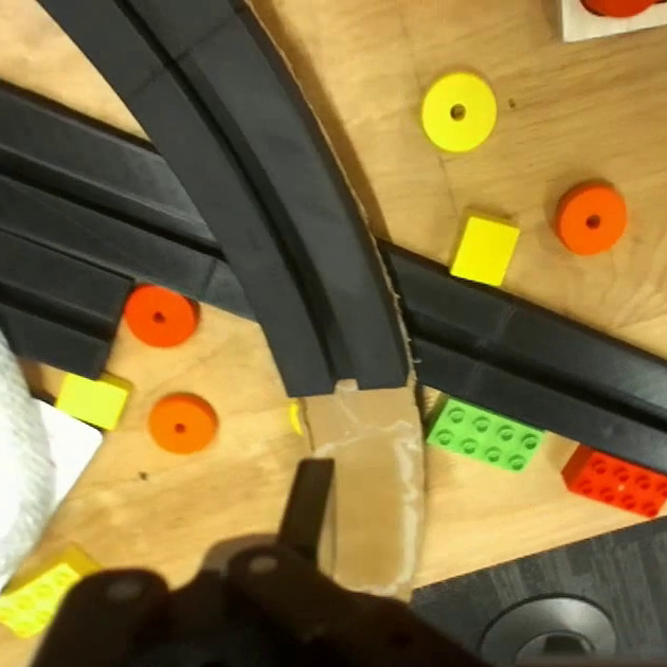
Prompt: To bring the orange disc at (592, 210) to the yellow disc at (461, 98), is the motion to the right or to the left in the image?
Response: Left.

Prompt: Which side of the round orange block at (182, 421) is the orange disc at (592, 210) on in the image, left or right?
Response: Right.

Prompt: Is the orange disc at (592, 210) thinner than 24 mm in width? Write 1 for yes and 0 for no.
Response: 0

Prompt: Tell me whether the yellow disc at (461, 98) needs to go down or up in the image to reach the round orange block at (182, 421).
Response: Down.

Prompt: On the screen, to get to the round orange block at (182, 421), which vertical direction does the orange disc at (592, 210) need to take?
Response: Down.

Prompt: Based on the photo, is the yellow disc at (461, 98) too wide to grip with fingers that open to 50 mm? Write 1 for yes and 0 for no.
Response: 0

